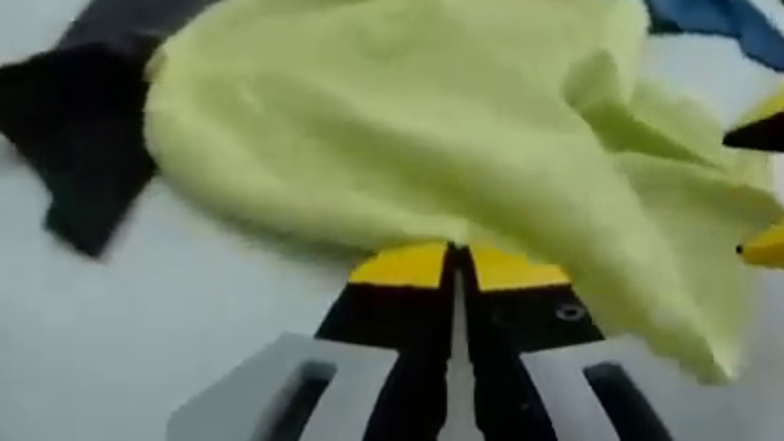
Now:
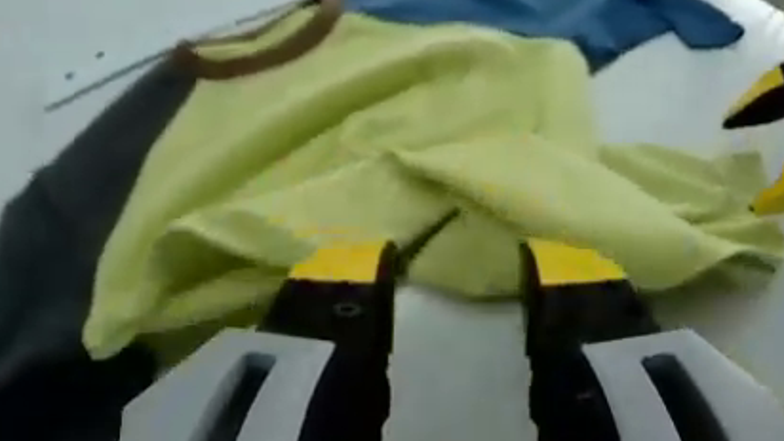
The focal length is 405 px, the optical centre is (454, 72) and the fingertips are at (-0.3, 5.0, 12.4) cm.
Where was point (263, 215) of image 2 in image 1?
[339, 31]
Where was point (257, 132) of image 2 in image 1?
out of view
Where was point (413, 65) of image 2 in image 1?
out of view
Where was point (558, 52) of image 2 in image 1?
[627, 2]
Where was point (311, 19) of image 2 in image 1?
out of view
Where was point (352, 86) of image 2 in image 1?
out of view
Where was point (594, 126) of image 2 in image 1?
[638, 70]
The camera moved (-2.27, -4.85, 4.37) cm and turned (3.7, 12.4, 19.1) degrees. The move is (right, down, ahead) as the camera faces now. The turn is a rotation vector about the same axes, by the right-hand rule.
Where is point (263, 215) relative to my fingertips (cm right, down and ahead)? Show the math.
In image 1: (339, 31)
Lens distortion: too large to triangulate
Estimated depth ~ 13.4 cm
Right of the camera ~ -7.2 cm
Down from the camera ~ 5.4 cm
Offset = (right, down, depth) - fingertips = (-7.2, 5.4, 13.4) - (-0.3, 5.0, 12.4) = (-6.9, 0.4, 1.0) cm
Between the fingers? no
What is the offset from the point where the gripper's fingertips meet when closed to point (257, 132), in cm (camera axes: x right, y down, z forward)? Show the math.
In image 1: out of view, so can't triangulate
Estimated depth ~ 18.8 cm
Right of the camera ~ -10.0 cm
Down from the camera ~ 3.1 cm
Offset = (right, down, depth) - fingertips = (-10.0, 3.1, 18.8) - (-0.3, 5.0, 12.4) = (-9.7, -1.9, 6.4) cm
Between the fingers? no
